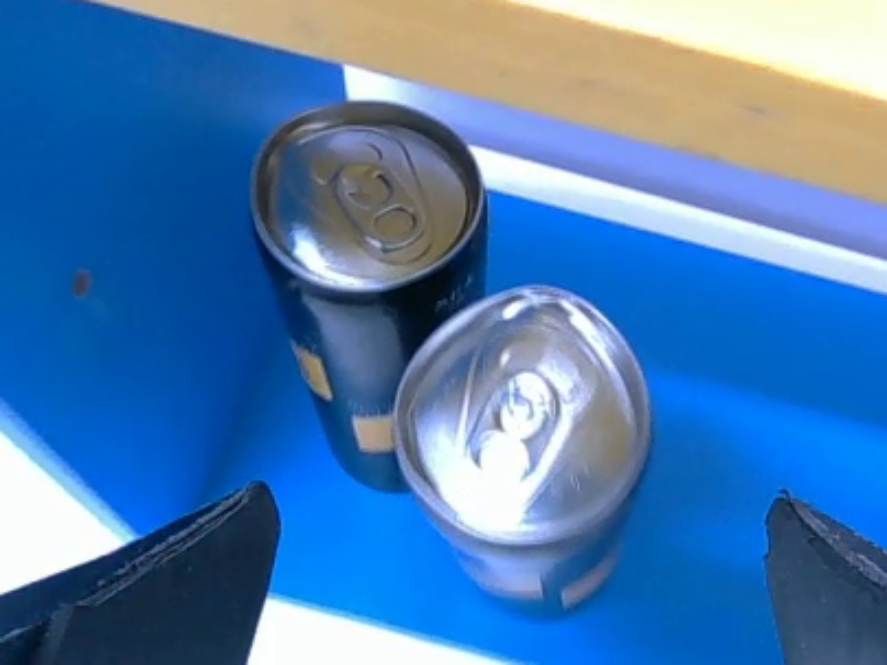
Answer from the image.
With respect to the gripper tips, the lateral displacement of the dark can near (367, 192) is 3.8 centimetres to the left.
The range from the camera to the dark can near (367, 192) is 20.1 centimetres.
